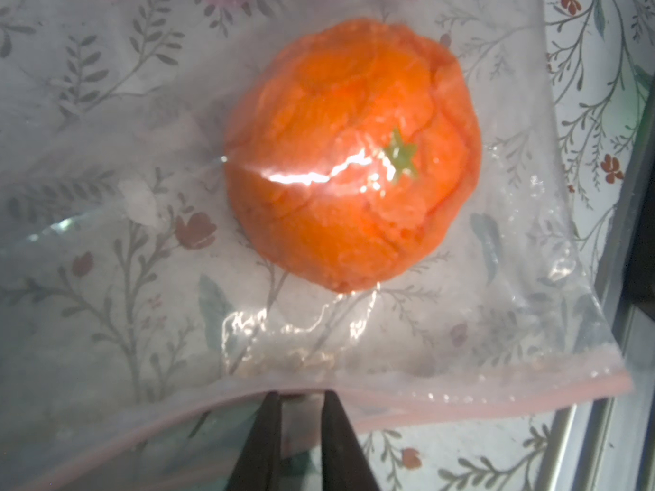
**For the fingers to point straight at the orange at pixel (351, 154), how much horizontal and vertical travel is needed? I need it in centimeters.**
1.2 right; 6.8 up

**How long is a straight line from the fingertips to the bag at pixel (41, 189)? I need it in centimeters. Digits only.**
9.7

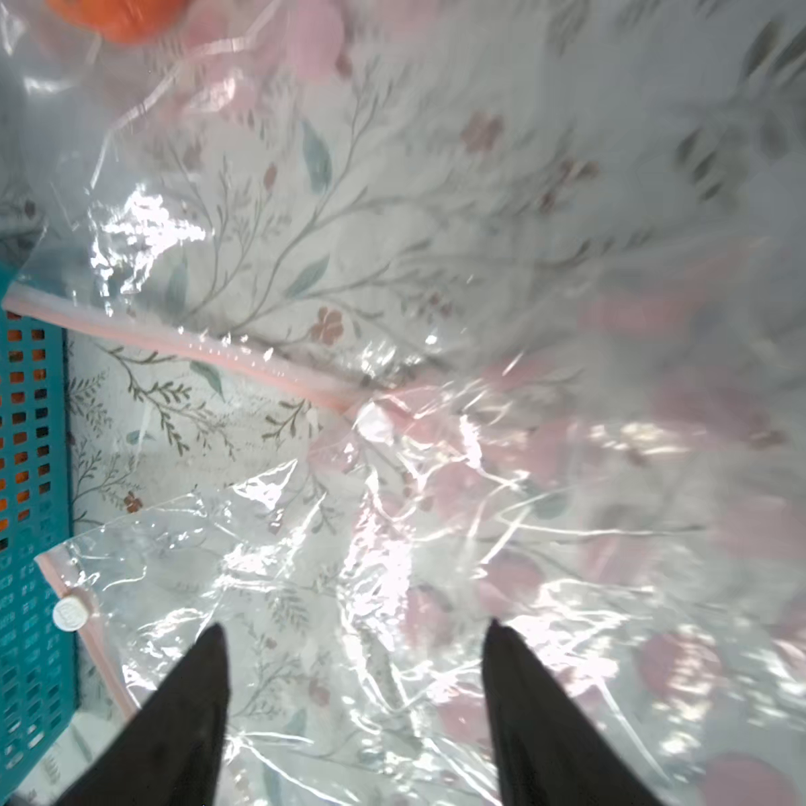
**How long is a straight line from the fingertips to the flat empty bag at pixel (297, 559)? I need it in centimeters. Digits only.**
13.1

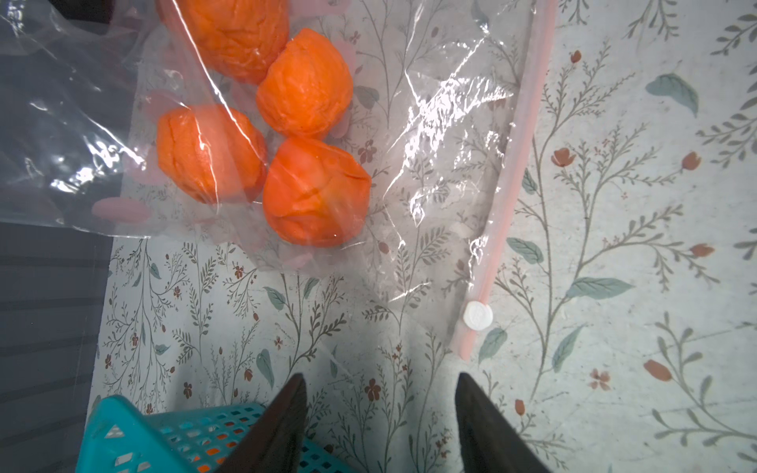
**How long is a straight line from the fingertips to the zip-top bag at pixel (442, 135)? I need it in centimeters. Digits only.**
16.9

